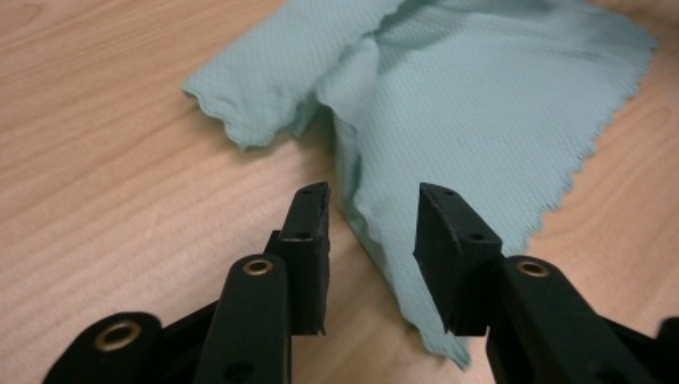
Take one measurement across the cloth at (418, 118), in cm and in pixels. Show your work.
Physical size ≈ 16.1 cm
Endpoints: (262, 23), (558, 203)
Size in the image = sqrt((558 - 262)^2 + (203 - 23)^2) = 346 px
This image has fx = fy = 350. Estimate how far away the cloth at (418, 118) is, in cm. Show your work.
Distance = focal length * physical size / size in the image = 350 * 16.1 / 346 = 16.3 cm
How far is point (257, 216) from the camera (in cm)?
13.0
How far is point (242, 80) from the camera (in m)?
0.15
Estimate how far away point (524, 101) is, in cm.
17.5
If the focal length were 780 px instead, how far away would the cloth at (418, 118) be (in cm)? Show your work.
Distance = focal length * physical size / size in the image = 780 * 16.1 / 346 = 36.3 cm
